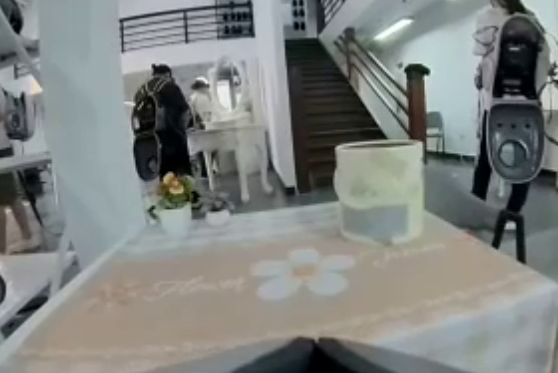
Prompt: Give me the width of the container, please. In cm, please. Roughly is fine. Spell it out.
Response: Seventeen centimetres.

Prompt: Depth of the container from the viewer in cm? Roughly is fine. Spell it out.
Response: Fifty-three centimetres.

